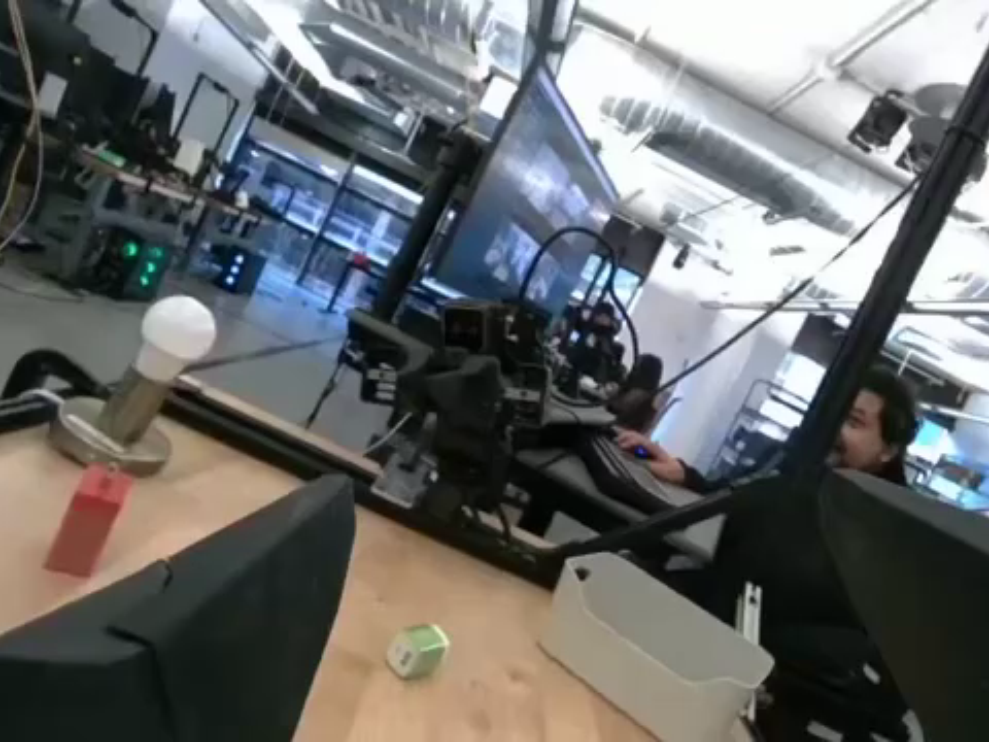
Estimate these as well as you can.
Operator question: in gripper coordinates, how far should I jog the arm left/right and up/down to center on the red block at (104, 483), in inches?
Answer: Left 10.9 in and down 5.9 in.
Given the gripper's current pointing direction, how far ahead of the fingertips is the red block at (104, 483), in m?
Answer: 0.272 m.
